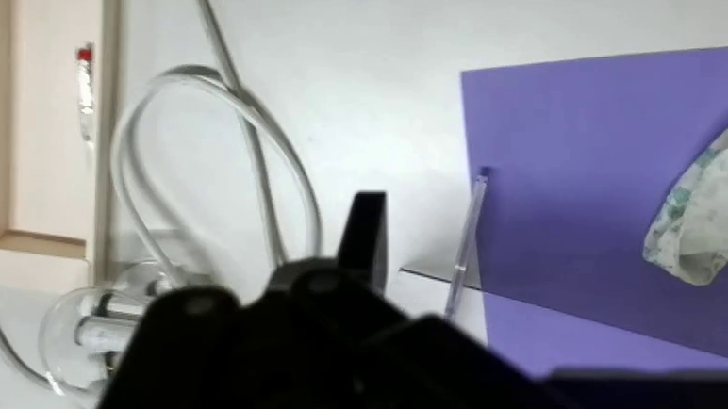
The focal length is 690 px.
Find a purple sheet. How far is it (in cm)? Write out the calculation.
Location: (587, 128)
Opposite edges: (639, 332), (644, 54)
Span in pixels = sqrt((644 - 639)^2 + (332 - 54)^2) = 278 px
Physical span ≈ 22.0 cm
Distance = focal length * physical span / span in pixels = 690 * 22.0 / 278 = 54.6 cm
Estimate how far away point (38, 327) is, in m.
0.632
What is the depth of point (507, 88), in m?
0.520
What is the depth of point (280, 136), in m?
0.555
